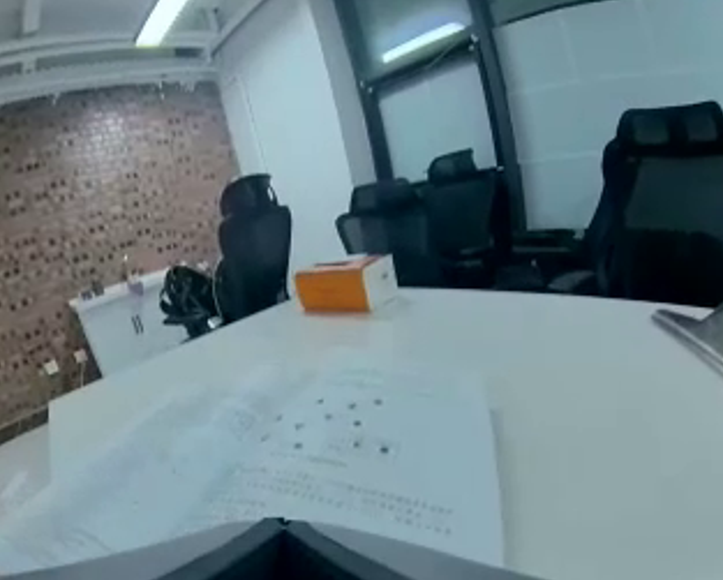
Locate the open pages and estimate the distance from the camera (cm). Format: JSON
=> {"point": [310, 444], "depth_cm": 22.8}
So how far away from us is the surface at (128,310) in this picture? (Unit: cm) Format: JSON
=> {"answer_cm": 200.2}
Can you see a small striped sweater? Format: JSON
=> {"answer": false}
